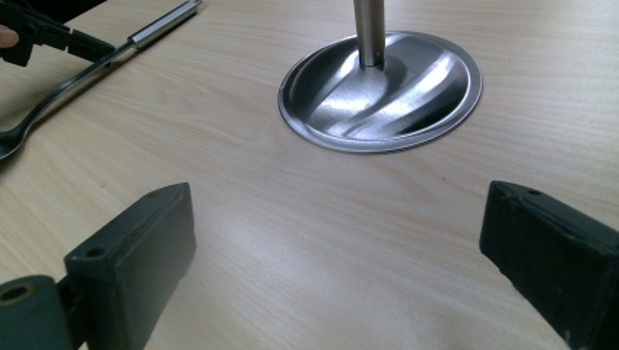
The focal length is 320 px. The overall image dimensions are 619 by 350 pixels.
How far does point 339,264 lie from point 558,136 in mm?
142

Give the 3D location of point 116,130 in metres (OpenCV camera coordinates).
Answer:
(-0.165, -0.038, 0.269)

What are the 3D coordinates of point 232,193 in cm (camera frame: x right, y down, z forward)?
(-4.7, 1.2, 19.8)

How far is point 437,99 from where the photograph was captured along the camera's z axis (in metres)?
0.21

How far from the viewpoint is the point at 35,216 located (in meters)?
0.22

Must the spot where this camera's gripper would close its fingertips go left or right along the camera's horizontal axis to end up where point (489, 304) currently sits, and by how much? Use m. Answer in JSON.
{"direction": "right", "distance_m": 0.066}

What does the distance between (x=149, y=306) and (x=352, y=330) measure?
0.307 ft

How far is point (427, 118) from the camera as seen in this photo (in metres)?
0.20

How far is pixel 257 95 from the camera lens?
261 millimetres

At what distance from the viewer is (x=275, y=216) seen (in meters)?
0.18

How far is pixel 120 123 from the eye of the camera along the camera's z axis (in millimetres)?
276

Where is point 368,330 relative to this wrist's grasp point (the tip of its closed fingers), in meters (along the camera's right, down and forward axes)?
(0.016, 0.059, 0.021)

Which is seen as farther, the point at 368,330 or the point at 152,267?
the point at 368,330

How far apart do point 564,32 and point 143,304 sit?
0.31m

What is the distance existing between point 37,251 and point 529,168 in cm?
29.6

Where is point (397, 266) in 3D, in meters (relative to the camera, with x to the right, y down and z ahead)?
(0.042, 0.043, 0.148)

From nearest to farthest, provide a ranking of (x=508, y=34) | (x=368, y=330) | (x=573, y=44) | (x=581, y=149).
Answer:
1. (x=368, y=330)
2. (x=581, y=149)
3. (x=573, y=44)
4. (x=508, y=34)

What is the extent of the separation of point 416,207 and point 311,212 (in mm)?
56

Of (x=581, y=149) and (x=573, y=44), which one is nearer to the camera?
(x=581, y=149)

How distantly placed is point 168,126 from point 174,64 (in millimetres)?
105

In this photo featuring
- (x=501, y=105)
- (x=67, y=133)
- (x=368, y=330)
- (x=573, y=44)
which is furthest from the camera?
(x=67, y=133)

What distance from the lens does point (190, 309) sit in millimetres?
155

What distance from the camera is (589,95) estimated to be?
0.625 ft

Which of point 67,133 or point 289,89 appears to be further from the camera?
point 67,133

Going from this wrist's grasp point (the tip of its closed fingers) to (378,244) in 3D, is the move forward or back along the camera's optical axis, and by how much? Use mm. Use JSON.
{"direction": "forward", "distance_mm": 45}

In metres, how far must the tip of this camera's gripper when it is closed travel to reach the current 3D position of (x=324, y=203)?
0.07

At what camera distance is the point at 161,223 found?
0.239ft
